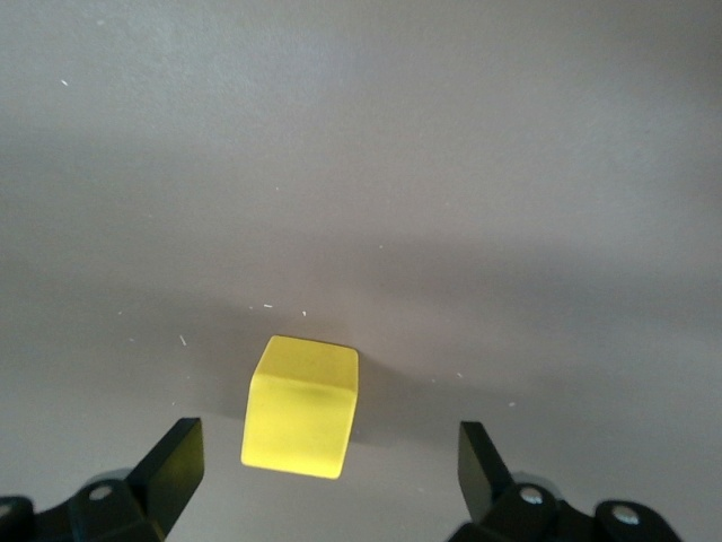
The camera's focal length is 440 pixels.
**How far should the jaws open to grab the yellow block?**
1.9 inches

